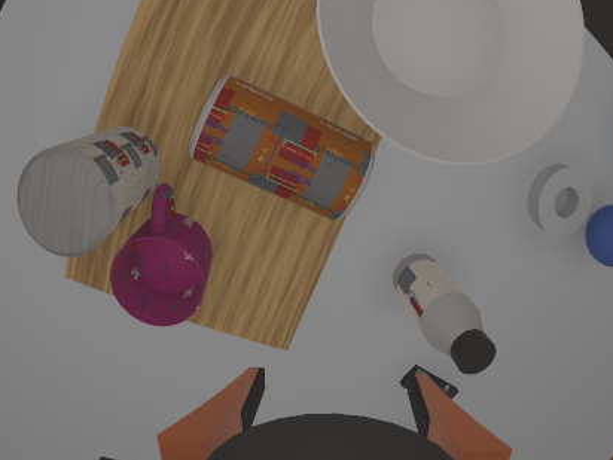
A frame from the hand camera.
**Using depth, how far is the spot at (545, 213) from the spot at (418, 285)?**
0.152 m

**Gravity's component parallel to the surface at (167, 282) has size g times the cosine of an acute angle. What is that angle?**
89°

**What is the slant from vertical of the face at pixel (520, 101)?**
44°

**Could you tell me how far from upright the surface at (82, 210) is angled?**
90°

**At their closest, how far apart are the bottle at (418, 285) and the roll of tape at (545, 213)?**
0.109 m

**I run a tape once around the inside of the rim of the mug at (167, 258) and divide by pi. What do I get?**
0.071 m

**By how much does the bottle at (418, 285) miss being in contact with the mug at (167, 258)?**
0.164 m

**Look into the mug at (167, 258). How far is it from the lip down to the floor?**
0.054 m

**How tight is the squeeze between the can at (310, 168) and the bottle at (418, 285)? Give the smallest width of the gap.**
0.086 m

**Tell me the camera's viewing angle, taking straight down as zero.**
19°

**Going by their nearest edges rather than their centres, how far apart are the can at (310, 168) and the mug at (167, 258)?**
0.028 m

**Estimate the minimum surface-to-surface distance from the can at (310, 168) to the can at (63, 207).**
0.033 m

